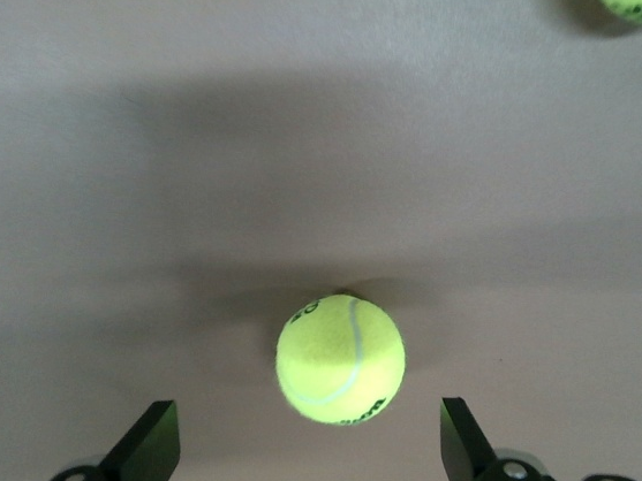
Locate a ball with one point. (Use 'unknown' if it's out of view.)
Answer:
(x=341, y=359)
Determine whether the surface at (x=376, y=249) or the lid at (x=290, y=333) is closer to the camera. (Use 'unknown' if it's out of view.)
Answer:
unknown
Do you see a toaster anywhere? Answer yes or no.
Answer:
no
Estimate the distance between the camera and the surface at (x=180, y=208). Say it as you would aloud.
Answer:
twenty-four centimetres
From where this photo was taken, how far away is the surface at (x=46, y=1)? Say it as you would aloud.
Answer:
twenty-one centimetres
